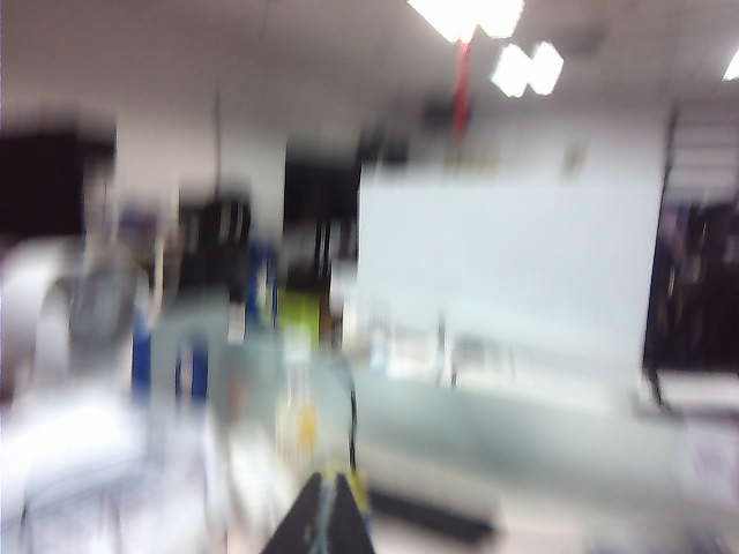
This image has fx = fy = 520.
1. Which is closest to the camera between pixel (549, 521) and pixel (256, 371)?
[1] pixel (256, 371)
[2] pixel (549, 521)
[2] pixel (549, 521)
2. Which is closest to the camera between pixel (431, 263) and pixel (215, 498)?
[1] pixel (215, 498)
[2] pixel (431, 263)
[1] pixel (215, 498)
3. Which is closest to the camera between pixel (484, 388) and pixel (348, 319)?
[1] pixel (484, 388)
[2] pixel (348, 319)
[1] pixel (484, 388)
4. Give the depth of pixel (169, 57) relative to the camera.
[1] 385.7 centimetres
[2] 208.3 centimetres
[1] 385.7 centimetres
